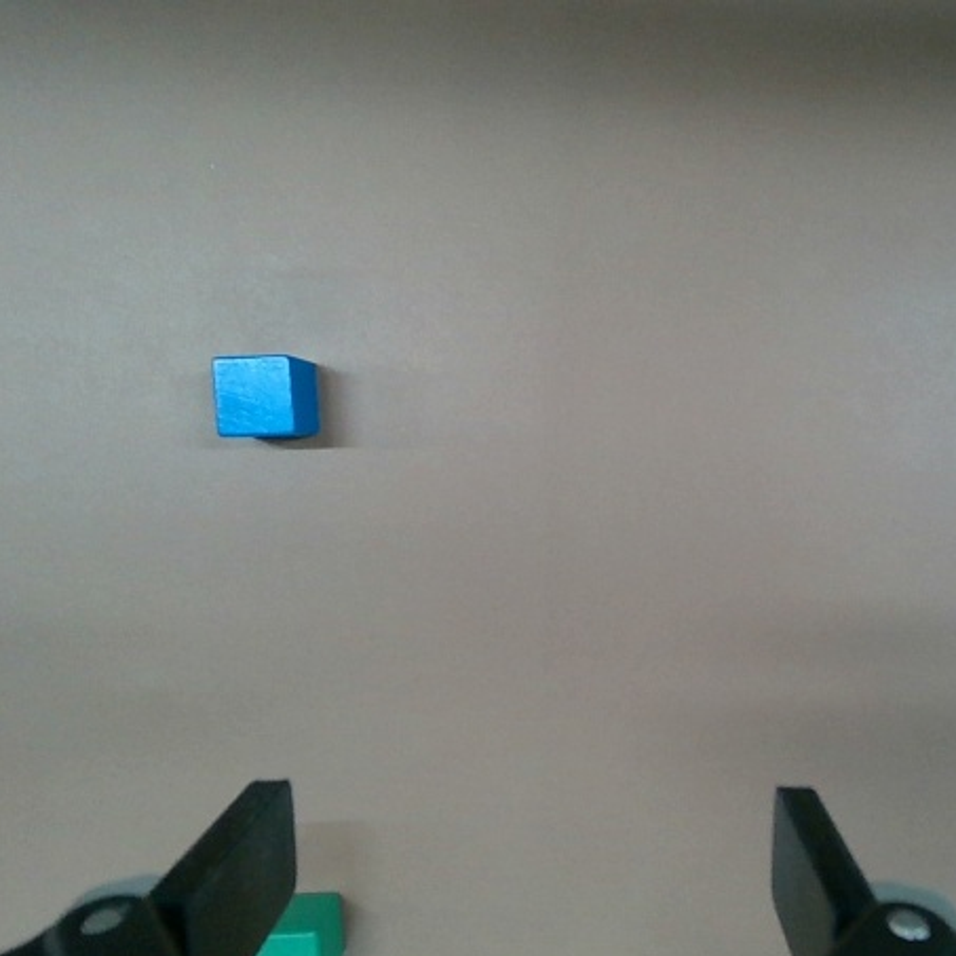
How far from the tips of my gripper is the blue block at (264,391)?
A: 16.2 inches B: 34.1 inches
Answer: A
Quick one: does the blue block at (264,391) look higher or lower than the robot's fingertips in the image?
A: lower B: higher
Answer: B
